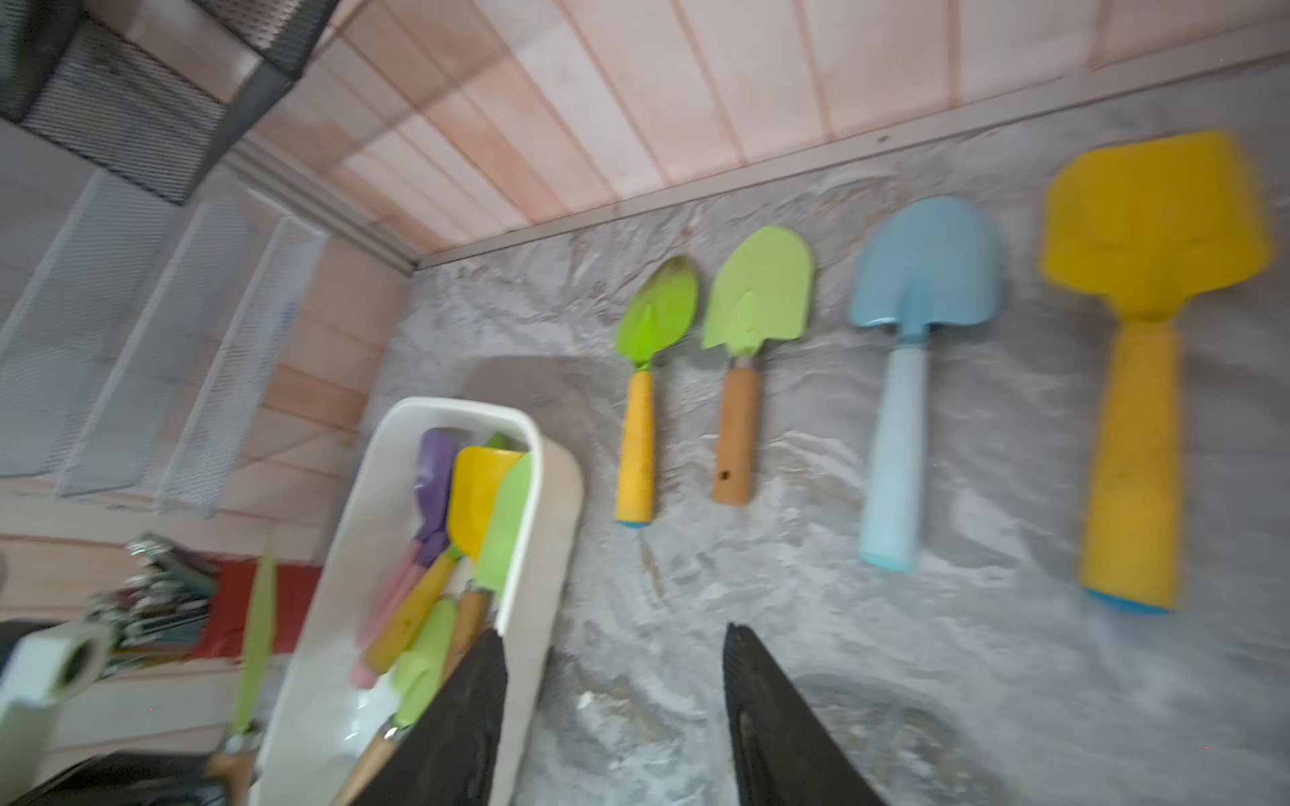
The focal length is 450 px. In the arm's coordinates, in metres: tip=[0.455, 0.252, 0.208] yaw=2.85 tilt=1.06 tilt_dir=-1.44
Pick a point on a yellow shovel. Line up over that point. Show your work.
Yellow shovel: at (1144, 197)
Going straight down, the gripper lands at: (837, 645)
Offset right in the image: about 0.165 m
Offset up in the image: about 0.166 m
Image right, in the arm's axes = (cos(yaw), sin(yaw)) = (cos(2.85), sin(2.85)) = (-0.958, 0.287)
Image up, in the arm's axes = (-sin(yaw), cos(yaw)) = (-0.287, -0.958)
Move = offset right * image right + offset up * image up = 0.165 * (-0.958, 0.287) + 0.166 * (-0.287, -0.958) = (-0.206, -0.112) m
New position = tip + move = (0.455, 0.252) + (-0.206, -0.112) = (0.249, 0.140) m
Distance to move = sqrt((-0.206)^2 + (-0.112)^2) = 0.234 m
Already lined up (within 0.02 m)? 0.234 >= 0.02, so no
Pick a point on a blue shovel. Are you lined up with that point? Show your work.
Blue shovel: at (934, 256)
Going straight down, the gripper lands at: (837, 645)
Offset right in the image: about 0.090 m
Offset up in the image: about 0.177 m
Image right, in the arm's axes = (cos(yaw), sin(yaw)) = (cos(2.85), sin(2.85)) = (-0.958, 0.287)
Image up, in the arm's axes = (-sin(yaw), cos(yaw)) = (-0.287, -0.958)
Move = offset right * image right + offset up * image up = 0.090 * (-0.958, 0.287) + 0.177 * (-0.287, -0.958) = (-0.137, -0.144) m
New position = tip + move = (0.455, 0.252) + (-0.137, -0.144) = (0.318, 0.108) m
Distance to move = sqrt((-0.137)^2 + (-0.144)^2) = 0.199 m
Lined up (within 0.02 m)? 0.199 >= 0.02, so no
